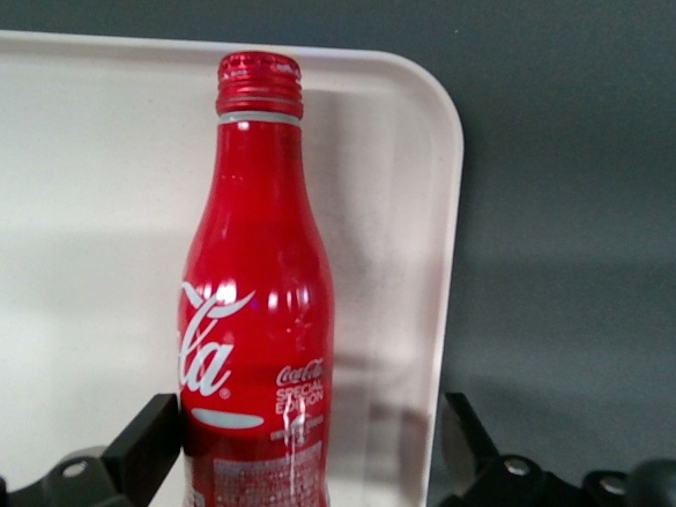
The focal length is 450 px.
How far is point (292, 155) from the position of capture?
13.7 centimetres

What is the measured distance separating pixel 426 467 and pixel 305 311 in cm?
9.6

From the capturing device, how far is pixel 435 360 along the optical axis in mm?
176

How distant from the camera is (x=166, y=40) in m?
0.171

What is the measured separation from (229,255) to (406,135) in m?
0.087

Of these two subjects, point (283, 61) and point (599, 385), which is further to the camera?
point (599, 385)

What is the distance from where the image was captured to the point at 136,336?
184mm

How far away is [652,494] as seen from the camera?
0.285ft

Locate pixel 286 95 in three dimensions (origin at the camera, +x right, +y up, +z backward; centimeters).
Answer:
(-1.6, 4.8, -13.3)

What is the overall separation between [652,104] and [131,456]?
209mm

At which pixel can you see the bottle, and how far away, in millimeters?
(255, 317), 124 millimeters

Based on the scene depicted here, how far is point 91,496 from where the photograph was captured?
8.6cm

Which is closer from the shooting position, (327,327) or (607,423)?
(327,327)

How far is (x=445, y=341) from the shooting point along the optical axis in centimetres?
17.8

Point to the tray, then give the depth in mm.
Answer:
(87, 261), 183 mm

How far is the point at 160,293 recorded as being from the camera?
18.2cm

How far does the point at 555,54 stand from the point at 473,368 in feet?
0.412

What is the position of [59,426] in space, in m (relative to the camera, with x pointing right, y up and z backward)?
(-0.120, -0.074, -0.189)
